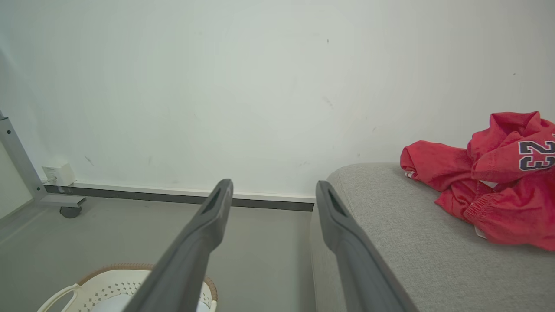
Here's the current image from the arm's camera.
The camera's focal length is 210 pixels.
Prompt: Roughly how much farther back than pixel [416, 30] is pixel [244, 182]? Tell me briefly.
Response: Around 0.278 m, I think.

Prompt: What's the distance to pixel [382, 65] from the camera position? Tell me briefly.
Response: About 0.586 m from the camera.

Prompt: Tell me whether pixel [265, 90] is closer to the camera than pixel [507, 197].
Response: Nope

Prompt: Depth to pixel [428, 199], please. Answer in a sentence.
Response: It's about 0.333 m away.

Prompt: Is the separation between pixel [430, 251] and the camera under 0.6 m?
Response: Yep

Prompt: Could you tell me how far apart pixel [507, 197] and pixel [265, 90] really are? Tell me briefly.
Response: approx 0.585 m

